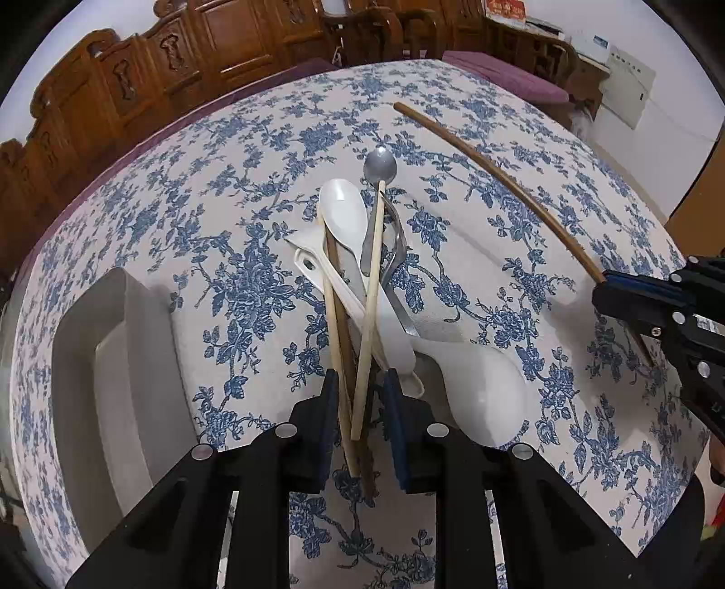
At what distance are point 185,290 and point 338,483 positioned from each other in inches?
7.14

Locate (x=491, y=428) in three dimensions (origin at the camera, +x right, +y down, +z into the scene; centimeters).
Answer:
(6.5, 6.0, 11.9)

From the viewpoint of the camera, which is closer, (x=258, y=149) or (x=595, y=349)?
(x=595, y=349)

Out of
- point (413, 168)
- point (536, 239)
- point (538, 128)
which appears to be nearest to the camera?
point (536, 239)

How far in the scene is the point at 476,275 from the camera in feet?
0.58

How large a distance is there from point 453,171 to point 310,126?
0.607 feet

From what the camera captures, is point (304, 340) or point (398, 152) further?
point (398, 152)

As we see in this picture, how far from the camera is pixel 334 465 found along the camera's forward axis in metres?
0.13

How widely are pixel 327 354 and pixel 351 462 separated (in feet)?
0.22

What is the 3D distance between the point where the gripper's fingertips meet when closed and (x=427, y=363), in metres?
0.04

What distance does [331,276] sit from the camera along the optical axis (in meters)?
0.16

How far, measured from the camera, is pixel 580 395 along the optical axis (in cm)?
13.3

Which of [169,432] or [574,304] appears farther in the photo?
[574,304]

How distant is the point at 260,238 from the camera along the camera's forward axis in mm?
206

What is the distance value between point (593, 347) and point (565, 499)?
0.15 metres

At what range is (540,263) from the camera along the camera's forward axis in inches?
6.94

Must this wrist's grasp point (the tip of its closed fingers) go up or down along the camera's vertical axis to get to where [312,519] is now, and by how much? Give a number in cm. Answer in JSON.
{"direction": "down", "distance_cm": 8.2}

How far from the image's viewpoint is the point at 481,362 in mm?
130

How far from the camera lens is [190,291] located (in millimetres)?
191

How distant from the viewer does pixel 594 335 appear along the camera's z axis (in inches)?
5.85

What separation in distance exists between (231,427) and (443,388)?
12.6cm

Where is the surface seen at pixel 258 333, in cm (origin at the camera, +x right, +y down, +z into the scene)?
(-6.6, 1.6, 17.1)

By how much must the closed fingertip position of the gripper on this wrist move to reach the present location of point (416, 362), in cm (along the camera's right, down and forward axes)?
(2.9, -0.6, 1.6)

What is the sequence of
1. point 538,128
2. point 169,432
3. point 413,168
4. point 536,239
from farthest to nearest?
point 538,128
point 413,168
point 536,239
point 169,432

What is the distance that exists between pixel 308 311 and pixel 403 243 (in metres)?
0.08

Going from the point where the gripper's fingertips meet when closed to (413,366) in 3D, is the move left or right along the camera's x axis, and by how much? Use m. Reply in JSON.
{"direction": "right", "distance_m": 0.026}

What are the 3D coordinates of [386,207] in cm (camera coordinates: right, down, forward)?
(1.9, -7.8, 20.6)
